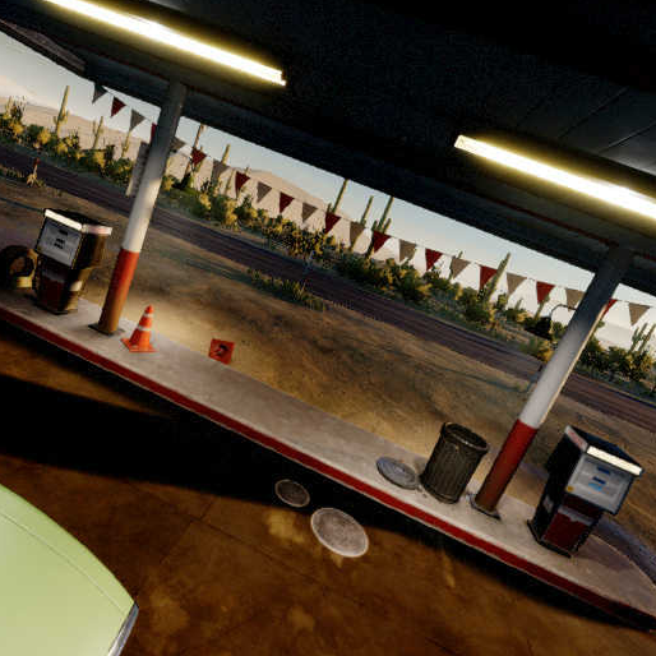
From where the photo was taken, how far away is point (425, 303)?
2750cm

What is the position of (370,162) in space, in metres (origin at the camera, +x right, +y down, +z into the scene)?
(0.72, -2.89, 7.00)

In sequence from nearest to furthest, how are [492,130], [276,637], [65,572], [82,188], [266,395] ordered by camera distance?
[65,572] < [276,637] < [492,130] < [266,395] < [82,188]

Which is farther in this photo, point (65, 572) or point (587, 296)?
point (587, 296)

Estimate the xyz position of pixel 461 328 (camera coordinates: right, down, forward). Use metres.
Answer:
(7.98, -0.04, 25.04)

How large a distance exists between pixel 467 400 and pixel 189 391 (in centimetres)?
773

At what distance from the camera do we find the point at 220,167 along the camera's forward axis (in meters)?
7.94

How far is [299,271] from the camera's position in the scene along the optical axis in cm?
2177

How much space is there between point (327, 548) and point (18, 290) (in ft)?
20.5

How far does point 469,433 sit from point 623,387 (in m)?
26.6

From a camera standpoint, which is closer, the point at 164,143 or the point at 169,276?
the point at 164,143

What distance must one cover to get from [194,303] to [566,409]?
12273mm

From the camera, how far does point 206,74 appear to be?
5385mm

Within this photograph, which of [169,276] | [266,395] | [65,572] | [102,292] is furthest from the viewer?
[169,276]

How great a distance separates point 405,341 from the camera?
47.4 ft

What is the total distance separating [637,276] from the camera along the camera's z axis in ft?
23.7

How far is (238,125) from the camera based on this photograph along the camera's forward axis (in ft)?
25.5

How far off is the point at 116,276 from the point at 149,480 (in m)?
3.39

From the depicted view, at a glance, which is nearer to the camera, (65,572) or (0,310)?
(65,572)

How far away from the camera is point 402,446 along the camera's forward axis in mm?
7318

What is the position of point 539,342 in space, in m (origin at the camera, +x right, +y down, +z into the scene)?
(12.39, 0.78, 24.69)

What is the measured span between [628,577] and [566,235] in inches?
195

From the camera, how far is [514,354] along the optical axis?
73.1 ft
